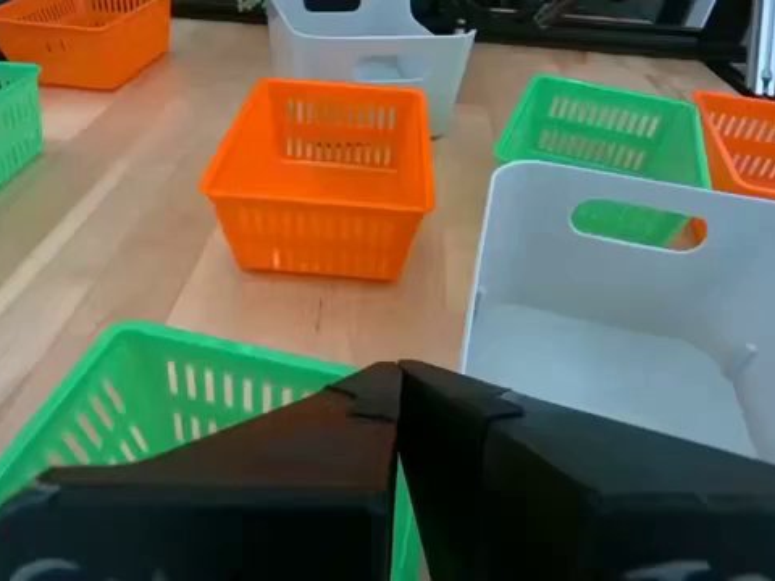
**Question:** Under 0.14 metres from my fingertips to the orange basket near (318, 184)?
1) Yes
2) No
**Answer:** 2)

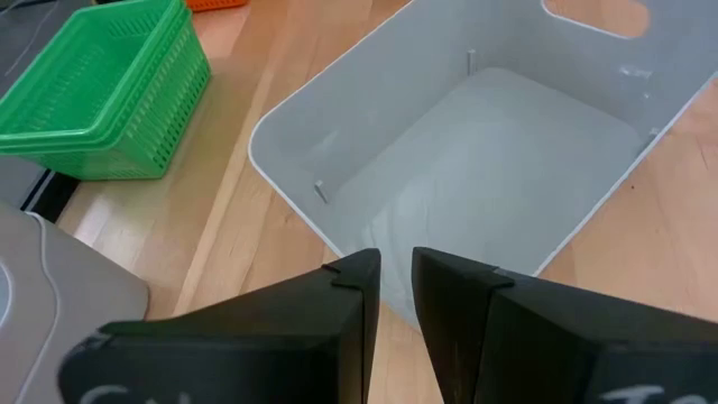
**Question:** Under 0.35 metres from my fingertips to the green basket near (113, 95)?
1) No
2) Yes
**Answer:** 2)

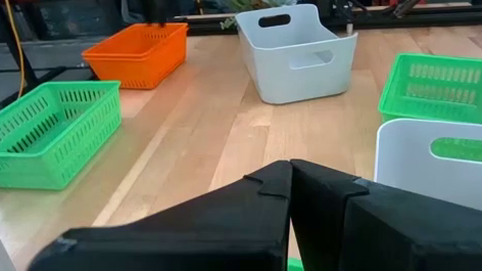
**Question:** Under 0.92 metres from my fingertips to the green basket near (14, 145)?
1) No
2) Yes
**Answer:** 2)

